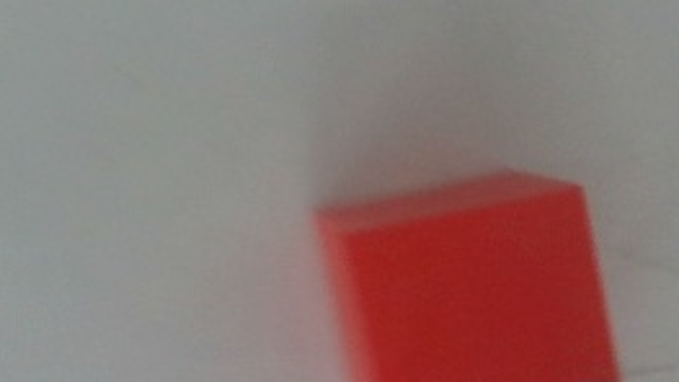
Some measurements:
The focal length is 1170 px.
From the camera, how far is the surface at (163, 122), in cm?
I'd say 27.8 centimeters.
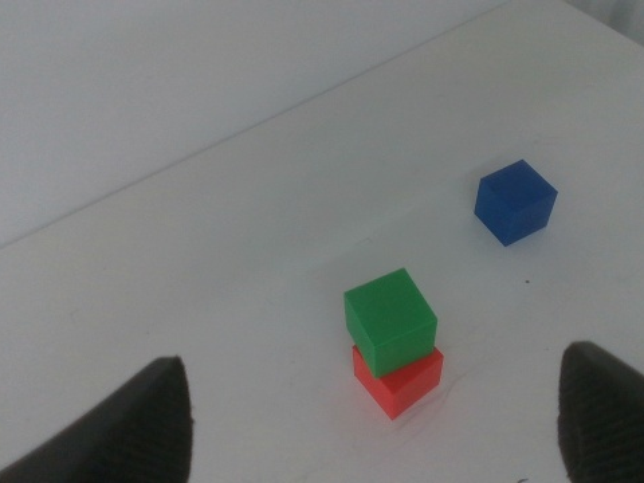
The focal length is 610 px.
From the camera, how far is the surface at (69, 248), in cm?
I'd say 64.9 centimeters.
